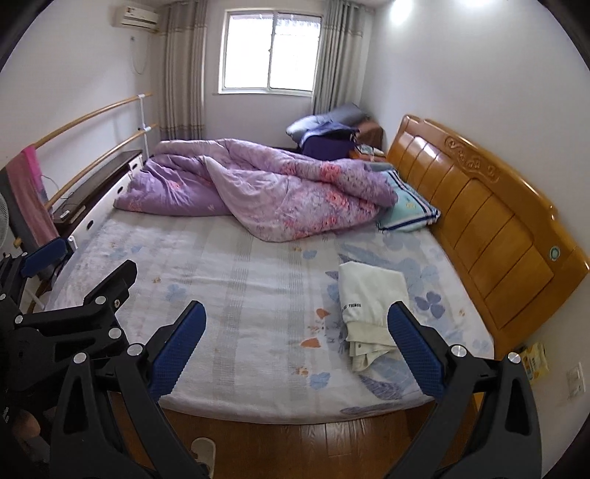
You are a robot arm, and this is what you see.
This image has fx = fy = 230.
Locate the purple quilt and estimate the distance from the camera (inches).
(258,188), 45.9 in
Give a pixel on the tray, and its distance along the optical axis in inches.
I can't find the tray in this picture.
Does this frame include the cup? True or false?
false
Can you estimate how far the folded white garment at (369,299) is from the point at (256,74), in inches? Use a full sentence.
The folded white garment at (369,299) lies at a distance from the point at (256,74) of about 136.8 in.
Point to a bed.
(236,295)
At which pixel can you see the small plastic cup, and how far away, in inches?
The camera can't see the small plastic cup from here.
